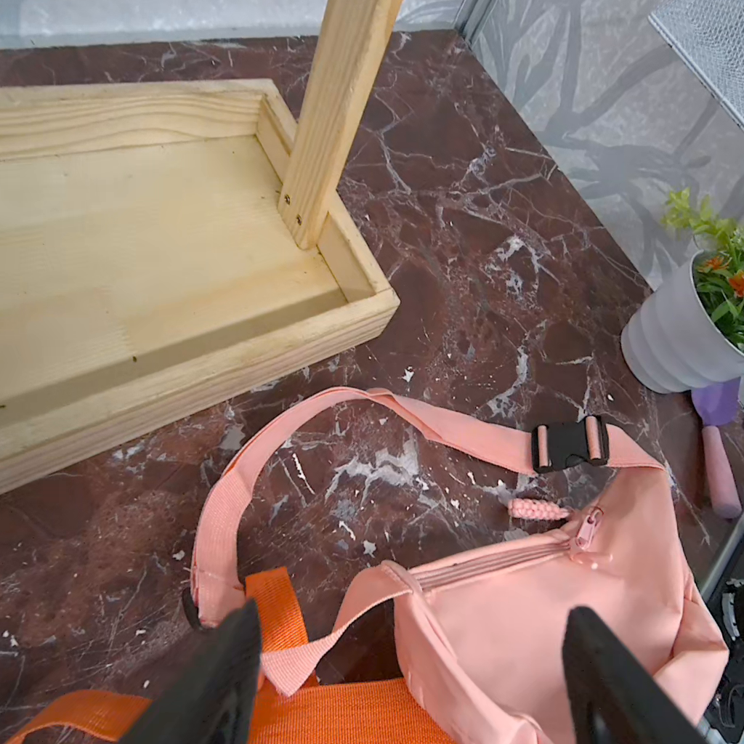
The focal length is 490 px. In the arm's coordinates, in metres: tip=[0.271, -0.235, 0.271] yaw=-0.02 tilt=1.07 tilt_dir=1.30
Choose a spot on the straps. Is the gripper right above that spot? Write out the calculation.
Straps: pixel (372, 589)
Spot straight below the gripper: (237, 659)
Gap right in the image ≈ 0.049 m
Gap up in the image ≈ 0.028 m
Image right, in the arm's axes = (cos(yaw), sin(yaw)) = (cos(-0.02), sin(-0.02)) = (1.000, -0.020)
Image up, in the arm's axes = (-sin(yaw), cos(yaw)) = (0.020, 1.000)
Move = gap right × image right + gap up × image up = 0.049 × (1.000, -0.020) + 0.028 × (0.020, 1.000) = (0.050, 0.027) m
Goal = tip + move = (0.271, -0.235) + (0.050, 0.027) = (0.321, -0.208) m
Distance to move = √(0.050² + 0.027²) = 0.057 m
Lined up (within 0.02 m)? 0.057 ≥ 0.02, so no
